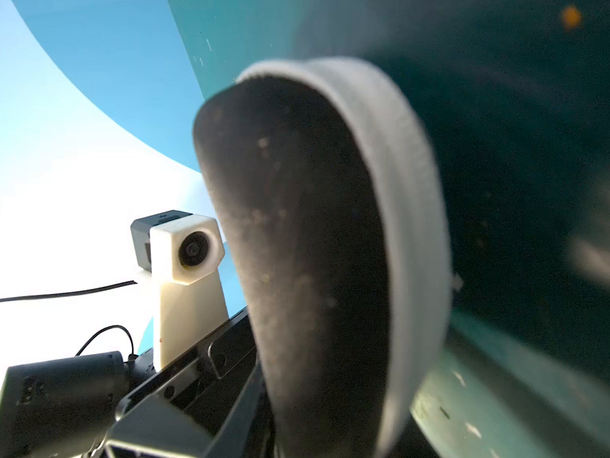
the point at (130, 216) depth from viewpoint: 51.8 cm
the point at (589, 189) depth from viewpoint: 3.7 cm
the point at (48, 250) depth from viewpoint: 49.3 cm
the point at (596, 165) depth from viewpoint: 3.6 cm
